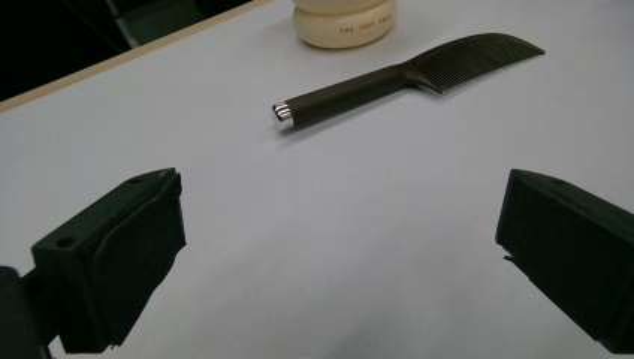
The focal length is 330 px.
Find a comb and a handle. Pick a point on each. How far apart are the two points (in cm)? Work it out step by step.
Comb: at (474, 56), depth: about 25.5 cm
Handle: at (304, 109), depth: about 22.0 cm
Offset in the image plane: about 14.3 cm
Depth offset = 25.5 - 22.0 = 3.5 cm
Distance = sqrt(offset in the image plane^2 + depth offset^2) = sqrt(14.3^2 + 3.5^2) = 14.7 cm
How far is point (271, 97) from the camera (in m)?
0.268
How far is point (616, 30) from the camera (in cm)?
26.5
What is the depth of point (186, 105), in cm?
28.1
